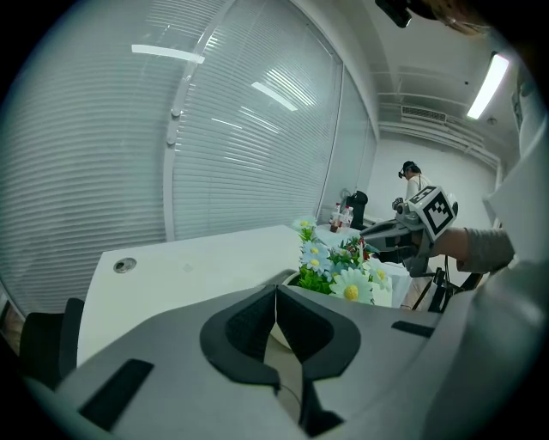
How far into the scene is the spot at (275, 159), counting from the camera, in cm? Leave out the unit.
67.6
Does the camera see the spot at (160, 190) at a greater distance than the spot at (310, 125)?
Nope
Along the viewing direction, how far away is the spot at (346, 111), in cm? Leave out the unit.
97.6
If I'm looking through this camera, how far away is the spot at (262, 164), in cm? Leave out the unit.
63.4
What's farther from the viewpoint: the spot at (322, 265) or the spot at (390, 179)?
spot at (390, 179)
